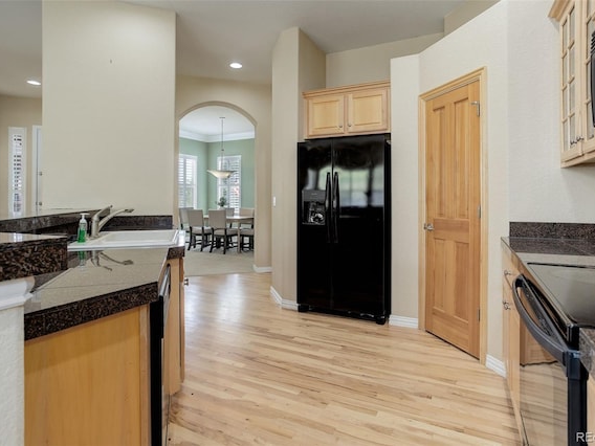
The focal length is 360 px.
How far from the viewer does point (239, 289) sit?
4640 millimetres

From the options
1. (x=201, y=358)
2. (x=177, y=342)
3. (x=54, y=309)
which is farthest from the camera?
(x=201, y=358)

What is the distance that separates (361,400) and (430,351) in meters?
0.91

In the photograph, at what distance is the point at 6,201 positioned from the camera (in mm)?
6547

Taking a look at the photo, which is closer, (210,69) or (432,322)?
(432,322)

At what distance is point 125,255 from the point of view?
1469 millimetres

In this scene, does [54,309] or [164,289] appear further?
[164,289]

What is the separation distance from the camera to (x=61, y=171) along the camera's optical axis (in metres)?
3.20

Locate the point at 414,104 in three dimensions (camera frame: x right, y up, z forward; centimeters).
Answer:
(102, 104, 311)

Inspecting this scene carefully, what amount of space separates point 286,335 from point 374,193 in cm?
147

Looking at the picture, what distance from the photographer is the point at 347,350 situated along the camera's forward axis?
8.88 feet

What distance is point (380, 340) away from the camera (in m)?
2.88

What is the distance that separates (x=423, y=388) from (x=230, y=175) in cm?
833

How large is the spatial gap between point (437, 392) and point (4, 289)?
2156mm

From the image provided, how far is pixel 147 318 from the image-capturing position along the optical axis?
3.41 ft

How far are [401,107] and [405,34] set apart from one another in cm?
130

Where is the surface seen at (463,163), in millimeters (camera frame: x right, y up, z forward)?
(1240, 441, 2648)

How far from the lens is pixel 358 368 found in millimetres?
2402

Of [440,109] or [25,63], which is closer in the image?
[440,109]

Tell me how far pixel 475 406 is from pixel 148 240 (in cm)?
202

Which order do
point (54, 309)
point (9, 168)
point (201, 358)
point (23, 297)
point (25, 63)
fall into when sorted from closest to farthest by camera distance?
point (23, 297) → point (54, 309) → point (201, 358) → point (25, 63) → point (9, 168)

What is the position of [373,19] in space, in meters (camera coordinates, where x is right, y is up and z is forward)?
(0.77, 2.07, 3.63)

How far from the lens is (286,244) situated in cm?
393
